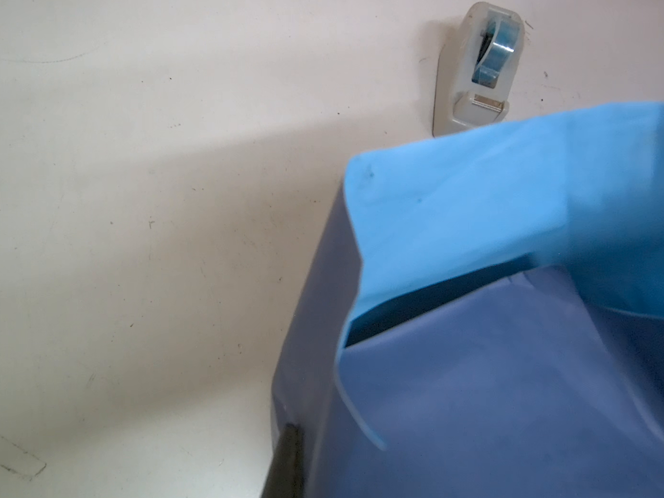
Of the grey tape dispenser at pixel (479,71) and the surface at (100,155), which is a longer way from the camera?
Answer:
The grey tape dispenser at pixel (479,71) is the more distant one.
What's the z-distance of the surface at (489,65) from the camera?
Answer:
It's roughly 29.3 cm from the lens.
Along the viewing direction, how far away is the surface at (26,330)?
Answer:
Maybe 19.7 cm.
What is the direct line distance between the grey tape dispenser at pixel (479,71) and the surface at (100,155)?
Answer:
About 32.7 cm.
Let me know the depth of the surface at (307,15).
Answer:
Roughly 33.8 cm from the viewpoint.
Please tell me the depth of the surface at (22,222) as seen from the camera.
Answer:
Maybe 21.8 cm.
